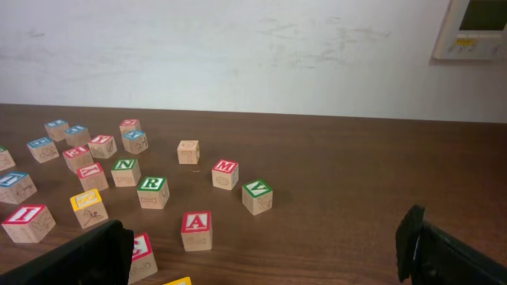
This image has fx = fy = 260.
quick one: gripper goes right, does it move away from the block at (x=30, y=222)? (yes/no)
Yes.
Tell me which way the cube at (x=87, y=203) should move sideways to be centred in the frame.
Right.
